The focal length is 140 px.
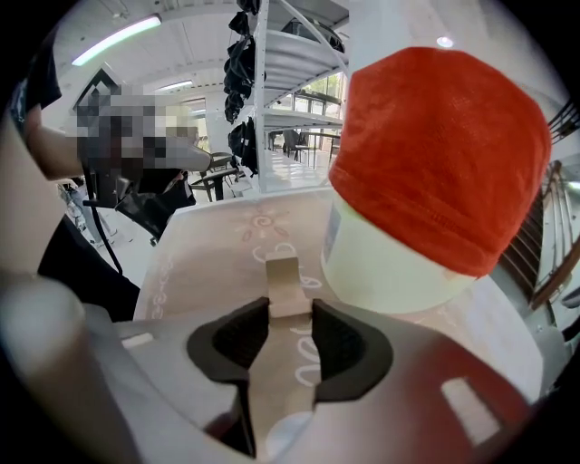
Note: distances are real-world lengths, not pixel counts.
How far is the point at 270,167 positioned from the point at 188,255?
49.26 inches

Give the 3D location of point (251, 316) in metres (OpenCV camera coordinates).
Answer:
(-0.025, 0.054, 0.077)

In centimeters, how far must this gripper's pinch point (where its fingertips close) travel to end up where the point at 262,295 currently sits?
4.3

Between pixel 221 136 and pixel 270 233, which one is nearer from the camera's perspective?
pixel 270 233

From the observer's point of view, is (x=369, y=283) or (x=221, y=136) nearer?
(x=369, y=283)

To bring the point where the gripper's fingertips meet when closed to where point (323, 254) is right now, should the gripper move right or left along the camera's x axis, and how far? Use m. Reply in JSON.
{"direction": "right", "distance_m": 0.048}

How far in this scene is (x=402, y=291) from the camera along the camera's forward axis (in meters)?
0.07

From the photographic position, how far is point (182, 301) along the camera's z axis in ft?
0.39

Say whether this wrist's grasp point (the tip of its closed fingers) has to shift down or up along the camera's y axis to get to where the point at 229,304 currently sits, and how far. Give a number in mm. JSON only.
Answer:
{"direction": "down", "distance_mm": 24}

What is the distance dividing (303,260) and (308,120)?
81.1 centimetres

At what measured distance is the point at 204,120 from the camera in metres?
2.89

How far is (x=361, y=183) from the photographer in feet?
0.26

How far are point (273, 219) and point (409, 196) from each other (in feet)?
0.72

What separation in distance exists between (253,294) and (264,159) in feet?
2.10

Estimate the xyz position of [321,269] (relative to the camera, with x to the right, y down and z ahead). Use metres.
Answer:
(0.038, 0.048, 0.169)

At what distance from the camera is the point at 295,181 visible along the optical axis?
941 mm

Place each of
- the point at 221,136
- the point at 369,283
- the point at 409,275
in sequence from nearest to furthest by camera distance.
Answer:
the point at 409,275 → the point at 369,283 → the point at 221,136

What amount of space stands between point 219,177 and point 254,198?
0.71 metres

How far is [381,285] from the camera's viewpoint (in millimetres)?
86

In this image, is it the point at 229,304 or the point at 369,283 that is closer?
the point at 369,283

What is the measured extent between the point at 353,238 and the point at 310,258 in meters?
0.09

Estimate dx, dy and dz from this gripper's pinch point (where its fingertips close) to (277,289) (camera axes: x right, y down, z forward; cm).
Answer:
(-0.4, -0.4, 0.4)

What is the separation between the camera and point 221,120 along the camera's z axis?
9.690 feet

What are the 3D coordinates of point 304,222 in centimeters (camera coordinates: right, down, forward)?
(2.4, -1.8, 24.9)

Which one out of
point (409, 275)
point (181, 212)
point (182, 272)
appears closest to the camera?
point (409, 275)

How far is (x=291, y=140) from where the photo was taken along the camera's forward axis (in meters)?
2.61

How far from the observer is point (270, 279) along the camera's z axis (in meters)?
0.11
